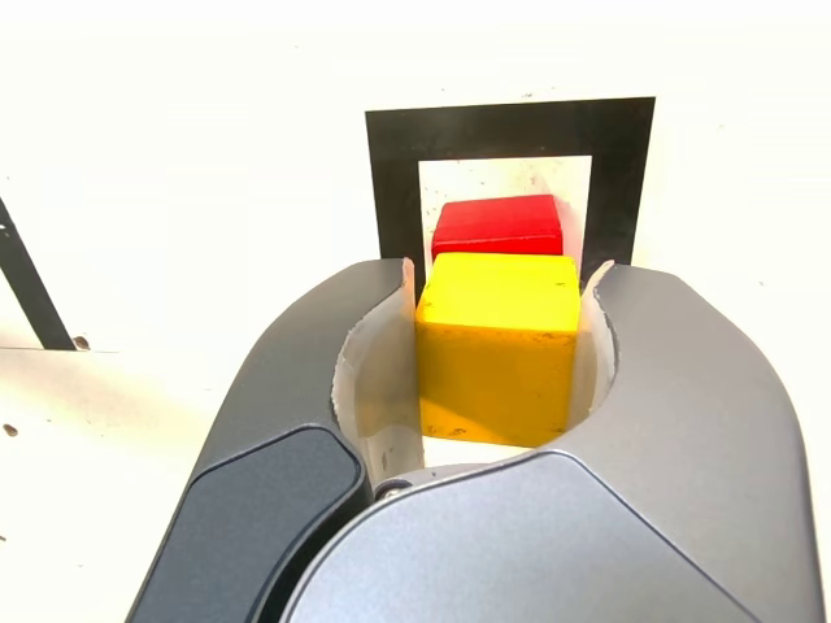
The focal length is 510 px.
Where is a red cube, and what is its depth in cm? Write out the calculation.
Location: (500, 227)
Opposite edges: (436, 226), (559, 224)
Span in pixels = √((559 − 436)² + (226 − 224)²) = 123 px
True span ≈ 4.0 cm
Distance = focal length × true span / span in pixels = 510 × 4.0 / 123 = 16.6 cm
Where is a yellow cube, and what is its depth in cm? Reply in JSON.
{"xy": [497, 344], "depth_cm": 11.6}
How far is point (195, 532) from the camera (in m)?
0.06
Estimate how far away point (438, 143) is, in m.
0.18
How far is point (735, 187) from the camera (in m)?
0.17
